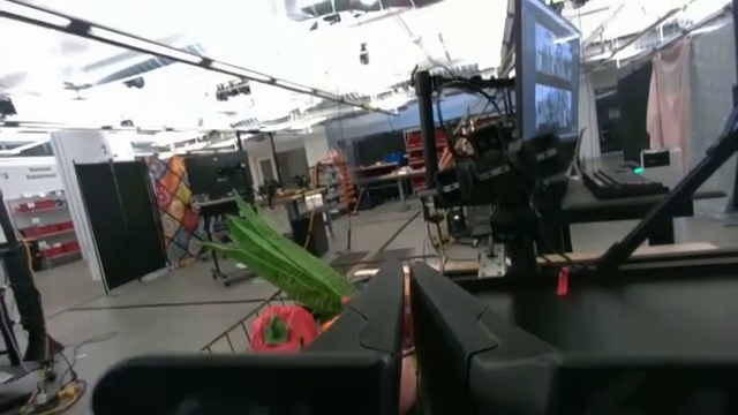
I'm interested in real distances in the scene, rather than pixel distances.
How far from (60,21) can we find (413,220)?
4.285 metres

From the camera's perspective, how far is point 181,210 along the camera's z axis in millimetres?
5423

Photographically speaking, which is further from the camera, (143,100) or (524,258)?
(143,100)

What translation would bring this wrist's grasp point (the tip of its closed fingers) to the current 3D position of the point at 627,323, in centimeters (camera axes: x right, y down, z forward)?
(33.1, 13.1, 38.4)

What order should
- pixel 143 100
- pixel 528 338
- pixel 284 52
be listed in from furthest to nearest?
pixel 143 100
pixel 284 52
pixel 528 338

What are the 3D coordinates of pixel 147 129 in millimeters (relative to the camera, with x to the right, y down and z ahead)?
(-3066, -1107, 5040)

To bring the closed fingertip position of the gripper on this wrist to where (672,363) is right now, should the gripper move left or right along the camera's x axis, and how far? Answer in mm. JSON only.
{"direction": "right", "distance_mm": 18}

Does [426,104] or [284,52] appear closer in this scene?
[426,104]

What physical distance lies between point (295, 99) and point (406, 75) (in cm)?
165.6

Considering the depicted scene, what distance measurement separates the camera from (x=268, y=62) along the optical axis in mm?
4377

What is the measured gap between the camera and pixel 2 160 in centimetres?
469.7

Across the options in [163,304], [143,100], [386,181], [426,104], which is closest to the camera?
[426,104]

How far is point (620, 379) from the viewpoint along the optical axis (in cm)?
3.5

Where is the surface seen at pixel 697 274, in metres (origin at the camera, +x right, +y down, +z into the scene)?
(0.519, 0.102, 0.590)

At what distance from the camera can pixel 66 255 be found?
5.167 metres

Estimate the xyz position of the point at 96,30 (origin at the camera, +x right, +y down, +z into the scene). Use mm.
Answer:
(-2056, -1344, 2749)

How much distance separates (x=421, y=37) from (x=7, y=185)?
5688 mm

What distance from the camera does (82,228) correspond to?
4716 mm

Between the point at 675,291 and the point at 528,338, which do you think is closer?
the point at 528,338

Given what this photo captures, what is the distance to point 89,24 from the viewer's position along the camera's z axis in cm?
269.5

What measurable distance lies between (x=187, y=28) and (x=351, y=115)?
2.785 metres

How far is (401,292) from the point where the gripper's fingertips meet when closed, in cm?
2.7

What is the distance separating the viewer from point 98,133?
15.617 ft

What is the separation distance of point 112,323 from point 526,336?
459.1cm

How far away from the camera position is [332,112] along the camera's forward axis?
18.817 ft

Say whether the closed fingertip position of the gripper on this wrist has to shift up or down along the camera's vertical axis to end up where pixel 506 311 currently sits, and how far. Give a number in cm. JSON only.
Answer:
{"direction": "down", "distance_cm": 14.1}

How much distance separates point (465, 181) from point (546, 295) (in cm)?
24.4
